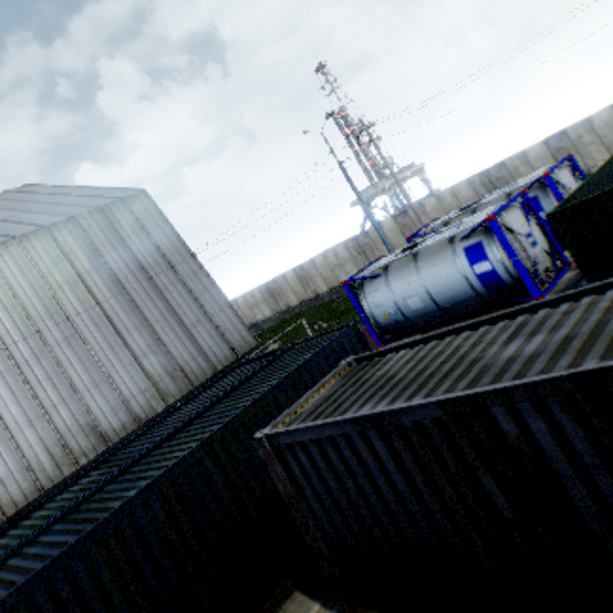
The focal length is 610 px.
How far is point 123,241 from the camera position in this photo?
90.5 feet

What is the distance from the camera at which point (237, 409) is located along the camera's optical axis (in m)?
12.7

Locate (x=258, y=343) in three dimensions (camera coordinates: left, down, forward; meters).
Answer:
(2.41, 1.57, 29.00)

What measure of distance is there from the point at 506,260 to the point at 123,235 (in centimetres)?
1681

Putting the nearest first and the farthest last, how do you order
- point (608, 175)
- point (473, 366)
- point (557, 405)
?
point (557, 405) < point (473, 366) < point (608, 175)

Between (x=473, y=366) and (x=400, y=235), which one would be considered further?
(x=400, y=235)

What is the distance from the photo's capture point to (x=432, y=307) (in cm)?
2274

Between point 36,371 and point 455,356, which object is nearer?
point 455,356

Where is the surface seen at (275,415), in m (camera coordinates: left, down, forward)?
(0.68, 2.04, 12.29)

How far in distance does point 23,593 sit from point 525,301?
16925mm

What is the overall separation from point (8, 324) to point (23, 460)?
17.4ft

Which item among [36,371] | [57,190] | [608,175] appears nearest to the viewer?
[608,175]

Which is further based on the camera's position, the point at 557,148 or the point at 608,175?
the point at 557,148

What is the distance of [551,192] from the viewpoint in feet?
77.8

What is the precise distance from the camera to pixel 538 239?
21.2 m

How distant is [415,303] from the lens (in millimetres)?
23016

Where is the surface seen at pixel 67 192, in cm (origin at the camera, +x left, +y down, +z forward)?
(1370, -655, 3254)

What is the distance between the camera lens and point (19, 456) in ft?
69.3

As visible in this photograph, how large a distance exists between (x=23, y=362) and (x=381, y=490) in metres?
18.6

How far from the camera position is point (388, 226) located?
4264cm

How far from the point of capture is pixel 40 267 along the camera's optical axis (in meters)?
24.7

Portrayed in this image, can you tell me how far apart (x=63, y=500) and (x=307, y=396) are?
6.65 metres

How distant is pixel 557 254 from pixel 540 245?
125 cm
